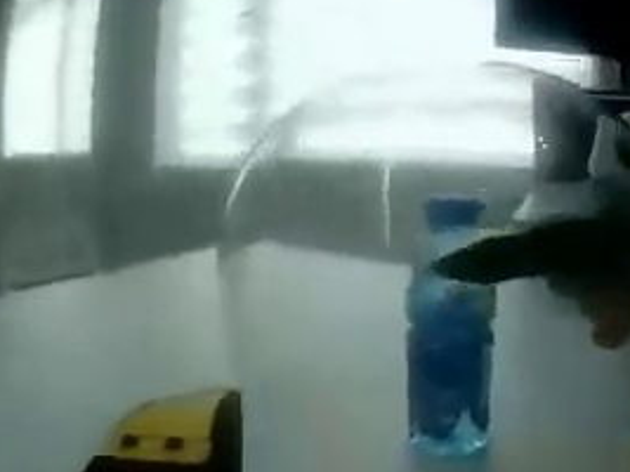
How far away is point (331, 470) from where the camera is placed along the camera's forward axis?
0.377m

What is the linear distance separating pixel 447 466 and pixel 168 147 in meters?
2.053

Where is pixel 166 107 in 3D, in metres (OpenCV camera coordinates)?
(-0.703, -0.562, 2.173)

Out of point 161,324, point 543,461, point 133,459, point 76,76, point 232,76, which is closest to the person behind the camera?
point 133,459

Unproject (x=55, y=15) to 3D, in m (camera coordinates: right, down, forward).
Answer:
(-1.911, -1.421, 2.901)

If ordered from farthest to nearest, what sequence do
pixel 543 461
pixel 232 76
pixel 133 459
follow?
pixel 232 76, pixel 543 461, pixel 133 459

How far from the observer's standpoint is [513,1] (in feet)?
2.580

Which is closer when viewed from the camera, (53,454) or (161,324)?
(53,454)

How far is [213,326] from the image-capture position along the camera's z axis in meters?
0.718

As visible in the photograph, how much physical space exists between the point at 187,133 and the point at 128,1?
94.1 cm

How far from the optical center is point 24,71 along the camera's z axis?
3.269 metres

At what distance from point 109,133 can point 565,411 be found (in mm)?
2556

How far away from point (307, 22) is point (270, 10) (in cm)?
20.3

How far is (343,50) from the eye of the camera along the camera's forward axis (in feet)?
5.142

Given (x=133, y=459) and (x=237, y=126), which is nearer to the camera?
(x=133, y=459)

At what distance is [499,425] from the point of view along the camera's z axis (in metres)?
0.418

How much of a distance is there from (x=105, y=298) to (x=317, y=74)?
1106 mm

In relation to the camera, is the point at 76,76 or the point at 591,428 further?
the point at 76,76

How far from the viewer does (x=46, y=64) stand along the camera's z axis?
117.76 inches

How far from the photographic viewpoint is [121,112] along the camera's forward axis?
7.877ft

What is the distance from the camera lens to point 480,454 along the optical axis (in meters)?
0.376

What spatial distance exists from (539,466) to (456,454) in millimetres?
70

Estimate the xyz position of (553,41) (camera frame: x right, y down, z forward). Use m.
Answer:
(0.426, -0.360, 0.789)
